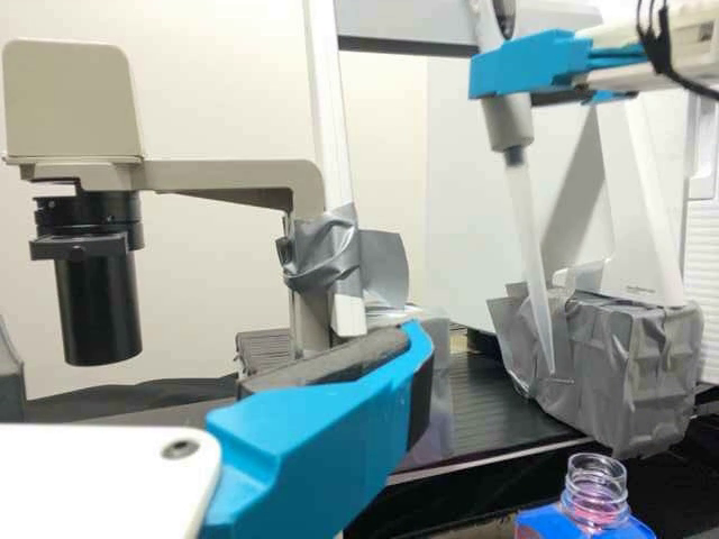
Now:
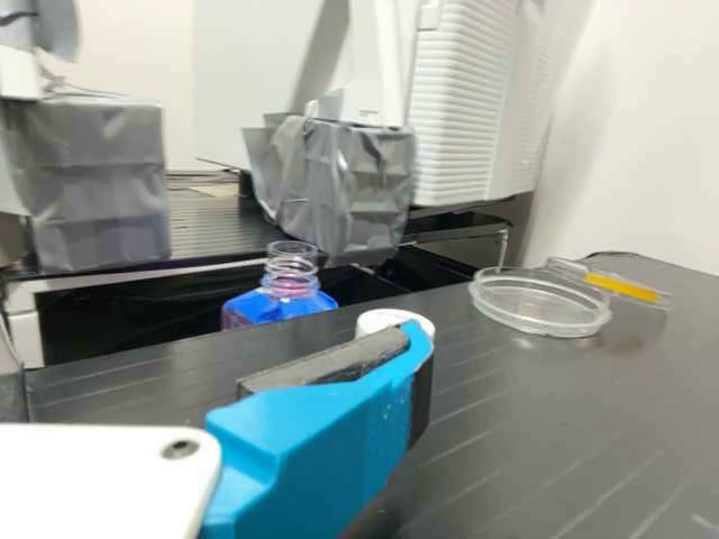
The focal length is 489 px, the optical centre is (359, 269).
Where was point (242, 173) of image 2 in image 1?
[472, 328]
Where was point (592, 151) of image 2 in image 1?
out of view
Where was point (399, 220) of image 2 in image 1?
[686, 402]
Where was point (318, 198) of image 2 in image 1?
[589, 383]
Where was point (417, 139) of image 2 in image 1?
[701, 313]
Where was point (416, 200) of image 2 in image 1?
[703, 377]
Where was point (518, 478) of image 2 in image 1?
out of view
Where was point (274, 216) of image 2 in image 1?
[526, 388]
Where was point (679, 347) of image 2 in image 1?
out of view
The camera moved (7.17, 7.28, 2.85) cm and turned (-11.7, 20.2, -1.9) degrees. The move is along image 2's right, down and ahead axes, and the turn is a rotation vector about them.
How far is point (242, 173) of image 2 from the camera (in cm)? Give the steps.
Match in image 1: (472, 328)
Lens distortion: small
With the camera's turn undone = (472, 328) rotated by (11.7, -20.2, 1.9) degrees = (296, 227)
Parallax in x = 296 - 242 = 54 px
Pixels from centre = 296 - 359 = -63 px
Depth = (focal length * move right - pixels from centre * move ahead) / parallax = (489 * 7.17 - (-63) * 2.85) / 54 = (3506.13 - (-179.55)) / 54 = 3685.68 / 54 = 68.3 cm
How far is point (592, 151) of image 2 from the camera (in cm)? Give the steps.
Match in image 1: out of view, so can't triangulate
Depth by eye ≈ 68.0 cm
